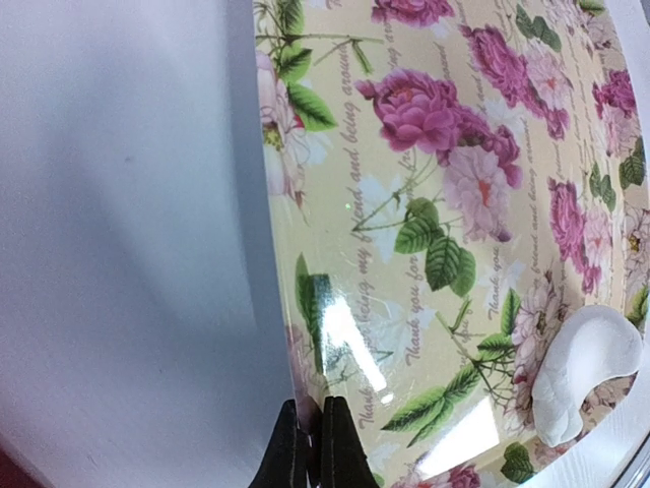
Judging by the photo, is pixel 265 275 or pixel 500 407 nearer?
pixel 265 275

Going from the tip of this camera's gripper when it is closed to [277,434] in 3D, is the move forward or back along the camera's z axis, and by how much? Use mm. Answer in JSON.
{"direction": "back", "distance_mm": 20}

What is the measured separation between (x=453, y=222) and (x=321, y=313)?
52 millimetres

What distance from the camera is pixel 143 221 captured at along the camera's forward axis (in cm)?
9.3

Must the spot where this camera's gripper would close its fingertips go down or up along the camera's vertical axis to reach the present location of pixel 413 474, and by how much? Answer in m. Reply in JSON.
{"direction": "down", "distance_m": 0.044}

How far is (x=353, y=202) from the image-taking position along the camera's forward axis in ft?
0.31

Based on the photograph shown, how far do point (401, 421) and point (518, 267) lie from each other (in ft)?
0.23

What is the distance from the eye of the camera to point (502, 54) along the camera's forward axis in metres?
0.11

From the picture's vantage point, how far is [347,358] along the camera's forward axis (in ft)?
0.32

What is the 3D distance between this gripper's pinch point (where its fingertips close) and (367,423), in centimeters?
2.2

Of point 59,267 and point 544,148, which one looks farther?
point 544,148

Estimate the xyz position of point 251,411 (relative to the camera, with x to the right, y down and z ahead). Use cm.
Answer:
(-2.1, 5.7, 10.2)

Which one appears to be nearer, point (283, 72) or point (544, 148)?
point (283, 72)

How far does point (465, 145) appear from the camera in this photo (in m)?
0.11

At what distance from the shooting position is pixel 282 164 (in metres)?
0.09

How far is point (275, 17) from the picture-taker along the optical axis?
0.09 metres

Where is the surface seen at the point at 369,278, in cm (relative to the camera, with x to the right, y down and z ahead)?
(1.5, 1.1, 9.7)

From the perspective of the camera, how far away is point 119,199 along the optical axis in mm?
91

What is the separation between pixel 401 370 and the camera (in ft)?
0.34

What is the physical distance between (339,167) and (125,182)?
0.06 metres

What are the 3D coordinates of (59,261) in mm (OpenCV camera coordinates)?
(-79, 7, 86)

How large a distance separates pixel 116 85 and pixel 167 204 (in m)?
0.04

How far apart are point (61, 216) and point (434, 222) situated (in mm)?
116

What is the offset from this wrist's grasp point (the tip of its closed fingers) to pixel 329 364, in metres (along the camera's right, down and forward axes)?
(0.003, -0.016, 0.000)

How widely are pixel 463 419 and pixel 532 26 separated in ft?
0.58
